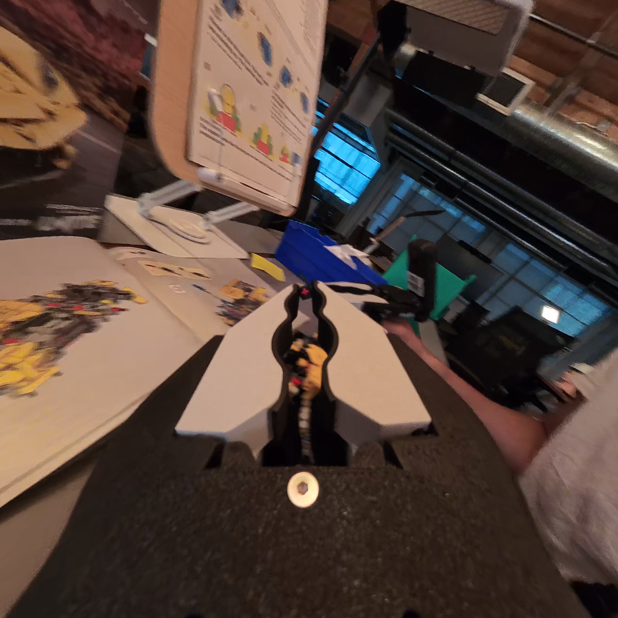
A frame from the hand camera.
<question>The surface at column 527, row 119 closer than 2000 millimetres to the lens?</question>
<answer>No.</answer>
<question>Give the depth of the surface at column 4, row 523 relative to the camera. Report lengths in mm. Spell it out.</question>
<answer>One hundred seventeen millimetres.</answer>
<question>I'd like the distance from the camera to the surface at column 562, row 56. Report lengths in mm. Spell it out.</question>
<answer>Two thousand eight hundred seventeen millimetres.</answer>
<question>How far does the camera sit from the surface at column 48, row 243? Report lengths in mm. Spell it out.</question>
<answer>Two hundred thirty-four millimetres.</answer>
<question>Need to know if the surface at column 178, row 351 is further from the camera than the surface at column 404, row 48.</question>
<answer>No.</answer>
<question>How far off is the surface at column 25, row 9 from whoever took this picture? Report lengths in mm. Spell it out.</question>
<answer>One hundred seventy-one millimetres.</answer>
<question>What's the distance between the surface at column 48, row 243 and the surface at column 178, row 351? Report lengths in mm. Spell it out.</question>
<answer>One hundred sixty millimetres.</answer>
